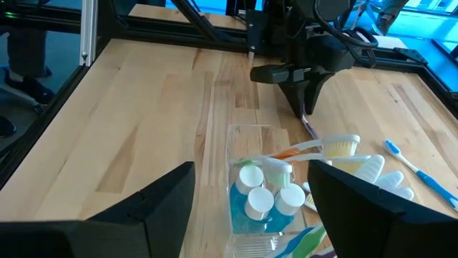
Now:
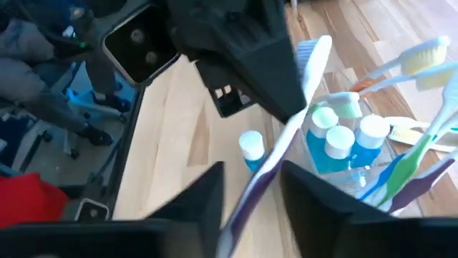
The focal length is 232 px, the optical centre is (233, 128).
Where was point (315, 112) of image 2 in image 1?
[244, 167]
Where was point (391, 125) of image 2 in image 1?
[307, 192]
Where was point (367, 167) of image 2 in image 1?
[280, 233]
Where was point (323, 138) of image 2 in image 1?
[246, 195]
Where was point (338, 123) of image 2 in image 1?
[262, 185]
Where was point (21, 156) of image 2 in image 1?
out of view
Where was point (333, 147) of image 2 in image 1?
[253, 208]
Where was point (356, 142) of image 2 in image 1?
[274, 206]
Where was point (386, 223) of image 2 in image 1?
on the gripper
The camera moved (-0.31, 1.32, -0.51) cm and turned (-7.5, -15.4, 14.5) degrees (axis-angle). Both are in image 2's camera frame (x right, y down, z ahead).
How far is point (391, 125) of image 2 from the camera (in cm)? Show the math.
In image 1: (307, 192)
Lens distortion: small
With the camera's turn undone = (307, 192) rotated by (7.5, 15.4, -14.5) degrees = (393, 136)
Disparity in y = 136 - 125 = 11 px
Pixels from centre = 136 - 128 = 8 px
Depth = (focal length · move down - pixels from centre · move ahead) / disparity = (232 · 1.32 - 8 · (-0.51)) / 11 = (306.24 - (-4.08)) / 11 = 310.32 / 11 = 28.2 cm
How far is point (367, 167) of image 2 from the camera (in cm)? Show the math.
In image 1: (280, 233)
Lens distortion: small
With the camera's turn undone = (280, 233) rotated by (7.5, 15.4, -14.5) degrees = (369, 184)
Disparity in y = 184 - 167 = 17 px
Pixels from centre = 184 - 128 = 56 px
Depth = (focal length · move down - pixels from centre · move ahead) / disparity = (232 · 1.32 - 56 · (-0.51)) / 17 = (306.24 - (-28.56)) / 17 = 334.8 / 17 = 19.7 cm
